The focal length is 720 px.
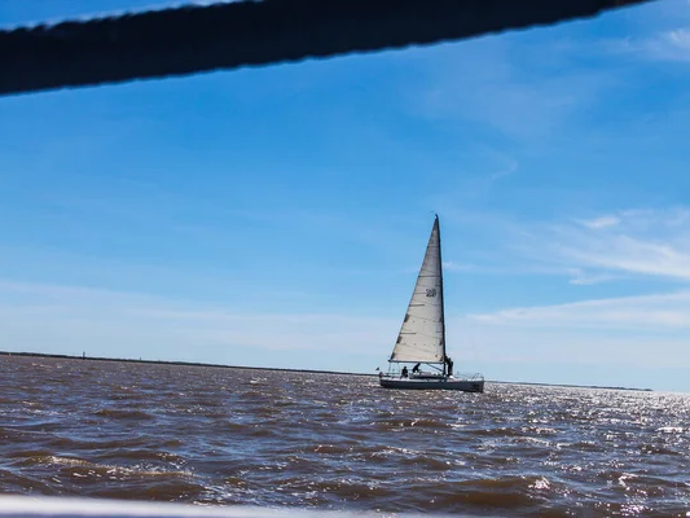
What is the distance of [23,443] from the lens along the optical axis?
12057 mm

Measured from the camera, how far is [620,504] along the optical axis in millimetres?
9499

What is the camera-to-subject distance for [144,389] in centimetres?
3162

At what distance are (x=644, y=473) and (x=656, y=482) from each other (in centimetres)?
97

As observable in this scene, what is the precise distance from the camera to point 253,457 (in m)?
11.8

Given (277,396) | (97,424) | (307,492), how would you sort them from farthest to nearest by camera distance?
1. (277,396)
2. (97,424)
3. (307,492)

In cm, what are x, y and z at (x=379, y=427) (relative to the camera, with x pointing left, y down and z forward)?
(-86, 417, 1785)

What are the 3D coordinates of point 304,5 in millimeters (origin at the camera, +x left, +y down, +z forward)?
(65, -412, 1179)

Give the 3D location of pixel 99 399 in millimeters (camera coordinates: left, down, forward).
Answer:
(7545, 4311, 22307)

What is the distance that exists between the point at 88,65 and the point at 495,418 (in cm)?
2381

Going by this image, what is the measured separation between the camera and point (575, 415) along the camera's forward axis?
102 feet

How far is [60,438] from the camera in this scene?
1274 cm

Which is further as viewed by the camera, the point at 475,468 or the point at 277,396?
the point at 277,396

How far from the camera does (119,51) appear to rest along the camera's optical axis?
1.29 meters

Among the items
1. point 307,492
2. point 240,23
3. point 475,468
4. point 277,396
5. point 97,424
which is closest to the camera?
point 240,23

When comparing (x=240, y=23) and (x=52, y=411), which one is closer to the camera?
(x=240, y=23)

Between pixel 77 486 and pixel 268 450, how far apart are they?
166 inches

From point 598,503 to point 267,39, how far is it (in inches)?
382

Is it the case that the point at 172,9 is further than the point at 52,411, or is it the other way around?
the point at 52,411

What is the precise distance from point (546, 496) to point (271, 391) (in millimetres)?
27624

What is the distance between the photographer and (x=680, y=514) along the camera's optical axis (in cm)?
913

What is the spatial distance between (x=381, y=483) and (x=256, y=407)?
1347cm

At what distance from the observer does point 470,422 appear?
69.7 ft
